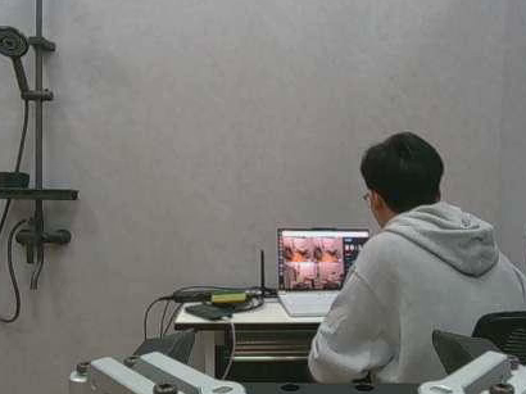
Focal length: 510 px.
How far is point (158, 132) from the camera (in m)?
1.970
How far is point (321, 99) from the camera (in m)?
2.024
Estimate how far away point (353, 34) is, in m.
2.022
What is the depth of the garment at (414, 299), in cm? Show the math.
True size: about 48.9 cm
Opposite edges: (311, 369), (496, 244)
Size in the image = sqrt((496 - 311)^2 + (369 - 244)^2) = 223 px
Depth = focal length * true size / size in the image = 510 * 48.9 / 223 = 111.8 cm
